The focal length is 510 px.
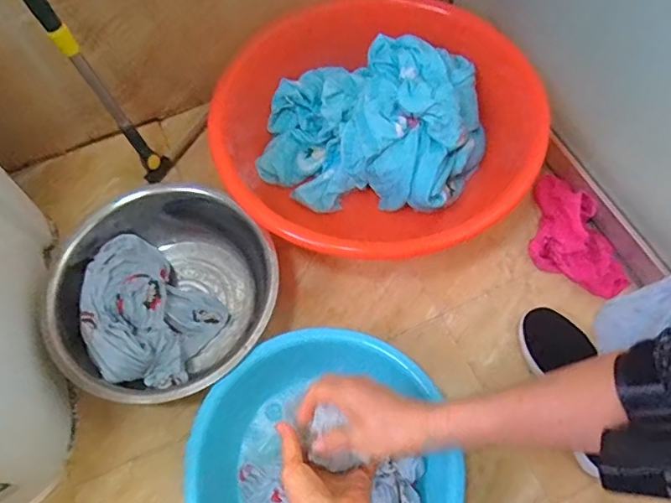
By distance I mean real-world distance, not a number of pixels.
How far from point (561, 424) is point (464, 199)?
64.1 centimetres

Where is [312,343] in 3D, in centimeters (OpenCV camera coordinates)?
(-3.2, 12.8, 71.6)

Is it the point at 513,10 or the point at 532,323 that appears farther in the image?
the point at 513,10

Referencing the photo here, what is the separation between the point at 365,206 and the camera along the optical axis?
0.91 m

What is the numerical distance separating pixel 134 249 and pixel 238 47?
1.380 feet

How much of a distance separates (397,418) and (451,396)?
0.42 m

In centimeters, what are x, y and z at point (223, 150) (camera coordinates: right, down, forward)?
(-17.0, -15.4, 77.9)

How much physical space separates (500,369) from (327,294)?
11.67 inches

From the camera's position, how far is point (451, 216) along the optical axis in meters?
0.95

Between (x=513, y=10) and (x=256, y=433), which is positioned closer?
(x=256, y=433)

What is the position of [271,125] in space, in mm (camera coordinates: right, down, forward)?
(-122, -239, 971)

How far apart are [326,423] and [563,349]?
1.556 ft

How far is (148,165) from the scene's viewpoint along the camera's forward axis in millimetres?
928

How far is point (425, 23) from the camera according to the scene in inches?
36.85

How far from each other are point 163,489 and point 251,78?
700 millimetres

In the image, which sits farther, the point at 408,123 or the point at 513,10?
the point at 513,10

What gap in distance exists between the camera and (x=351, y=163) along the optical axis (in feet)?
2.85

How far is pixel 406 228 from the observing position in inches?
35.97

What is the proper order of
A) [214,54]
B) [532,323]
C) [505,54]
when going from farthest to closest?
[214,54], [505,54], [532,323]

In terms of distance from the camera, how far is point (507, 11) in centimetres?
95.3

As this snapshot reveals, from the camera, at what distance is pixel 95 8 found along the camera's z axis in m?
0.82

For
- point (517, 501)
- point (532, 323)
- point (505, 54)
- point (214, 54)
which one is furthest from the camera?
point (214, 54)

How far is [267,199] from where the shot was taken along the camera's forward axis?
0.91 m
